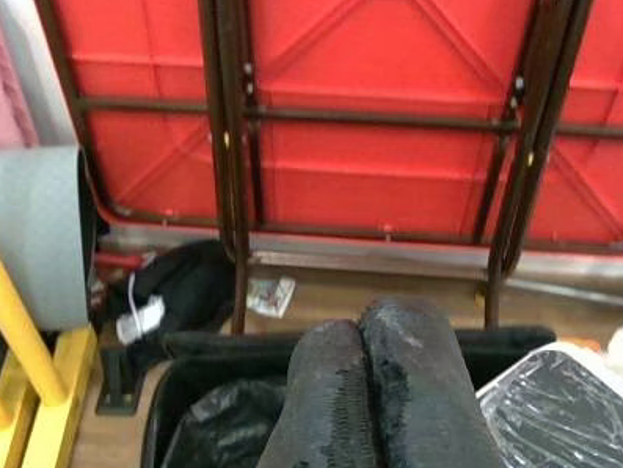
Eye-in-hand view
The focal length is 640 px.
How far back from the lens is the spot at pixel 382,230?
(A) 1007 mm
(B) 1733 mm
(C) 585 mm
(A)
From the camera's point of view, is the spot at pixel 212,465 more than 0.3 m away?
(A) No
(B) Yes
(B)
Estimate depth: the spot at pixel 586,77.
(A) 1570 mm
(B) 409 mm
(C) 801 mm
(C)
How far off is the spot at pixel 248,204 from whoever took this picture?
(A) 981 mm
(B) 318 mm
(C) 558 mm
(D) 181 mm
(A)
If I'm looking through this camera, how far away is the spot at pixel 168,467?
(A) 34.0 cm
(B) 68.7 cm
(B)
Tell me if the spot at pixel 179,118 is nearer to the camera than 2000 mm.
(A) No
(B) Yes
(B)
